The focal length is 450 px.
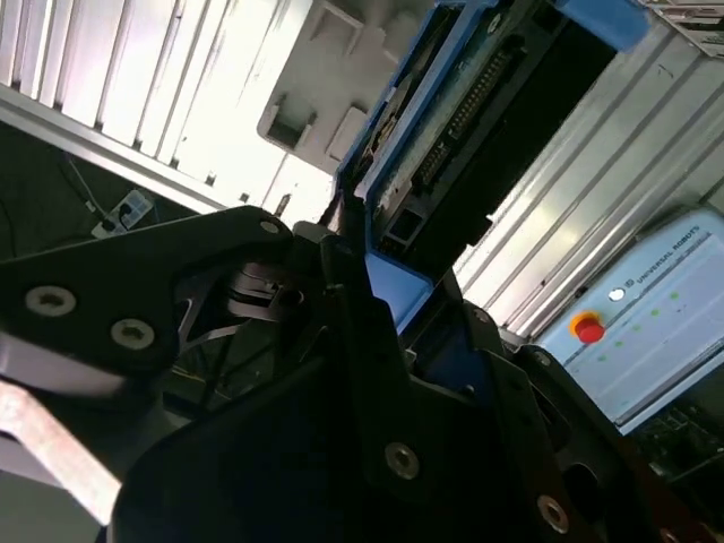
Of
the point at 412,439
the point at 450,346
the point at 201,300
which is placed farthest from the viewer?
the point at 450,346

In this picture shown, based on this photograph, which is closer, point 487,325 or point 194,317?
point 194,317

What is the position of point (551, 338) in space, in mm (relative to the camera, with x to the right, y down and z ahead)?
(230, 83, 538)

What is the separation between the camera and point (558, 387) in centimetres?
11.0

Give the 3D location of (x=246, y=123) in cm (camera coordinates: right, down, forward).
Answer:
(-11.5, -14.7, 45.1)

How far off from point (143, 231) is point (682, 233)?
1.764 ft

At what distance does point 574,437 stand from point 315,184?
1.362 feet

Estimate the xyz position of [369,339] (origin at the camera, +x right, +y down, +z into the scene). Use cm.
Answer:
(0.2, 1.3, 8.5)

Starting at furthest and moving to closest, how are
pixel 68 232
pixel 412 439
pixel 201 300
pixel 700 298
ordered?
pixel 68 232 → pixel 700 298 → pixel 201 300 → pixel 412 439

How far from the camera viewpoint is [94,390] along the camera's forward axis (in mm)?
63

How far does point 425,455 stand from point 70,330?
5.4 cm

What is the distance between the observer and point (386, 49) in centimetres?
40.6

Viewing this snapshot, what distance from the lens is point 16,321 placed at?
0.199ft

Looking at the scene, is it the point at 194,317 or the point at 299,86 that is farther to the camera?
the point at 299,86

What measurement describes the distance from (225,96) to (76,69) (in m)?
0.143

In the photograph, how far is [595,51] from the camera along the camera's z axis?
9.8 centimetres

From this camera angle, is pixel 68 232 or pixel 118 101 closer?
pixel 118 101

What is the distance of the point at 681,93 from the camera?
1.419 ft

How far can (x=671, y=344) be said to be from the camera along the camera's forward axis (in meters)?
0.554

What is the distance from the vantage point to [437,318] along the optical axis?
13.1cm

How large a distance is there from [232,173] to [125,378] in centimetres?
44.6

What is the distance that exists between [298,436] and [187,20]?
445 millimetres

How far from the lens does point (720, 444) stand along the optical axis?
5.855ft
